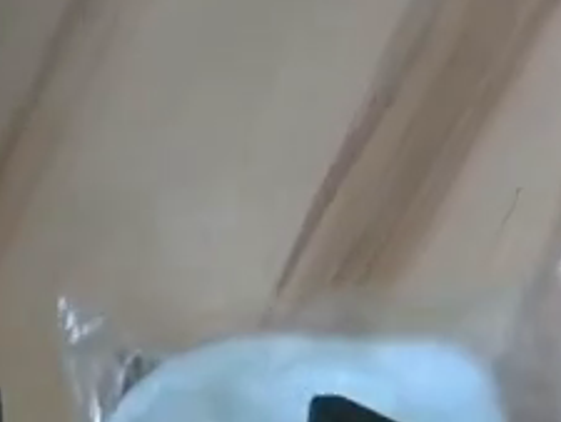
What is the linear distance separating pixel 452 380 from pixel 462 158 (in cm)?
4.1

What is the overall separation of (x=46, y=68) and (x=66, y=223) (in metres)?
0.028

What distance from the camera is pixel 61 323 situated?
13.7cm

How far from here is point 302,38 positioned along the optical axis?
0.517 feet

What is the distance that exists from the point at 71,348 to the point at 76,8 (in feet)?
0.199

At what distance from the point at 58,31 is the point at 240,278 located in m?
0.055

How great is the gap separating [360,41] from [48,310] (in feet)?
0.251

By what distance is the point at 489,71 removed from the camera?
16.9 cm

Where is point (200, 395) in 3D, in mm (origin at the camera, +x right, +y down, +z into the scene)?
(-14, 32, 141)

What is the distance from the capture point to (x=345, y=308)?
6.07 inches

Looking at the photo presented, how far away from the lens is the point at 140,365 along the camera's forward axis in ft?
0.461

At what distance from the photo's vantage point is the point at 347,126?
15.8 centimetres

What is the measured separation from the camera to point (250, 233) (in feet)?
0.492

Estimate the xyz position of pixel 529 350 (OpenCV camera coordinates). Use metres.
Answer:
(0.045, 0.027, 0.165)

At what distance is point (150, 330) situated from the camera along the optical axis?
0.465 ft

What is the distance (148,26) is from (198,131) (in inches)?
0.83

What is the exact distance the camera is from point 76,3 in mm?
144

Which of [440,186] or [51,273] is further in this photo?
[440,186]

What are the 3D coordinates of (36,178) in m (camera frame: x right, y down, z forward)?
(-0.043, -0.006, 0.138)

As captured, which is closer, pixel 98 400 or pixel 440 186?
pixel 98 400
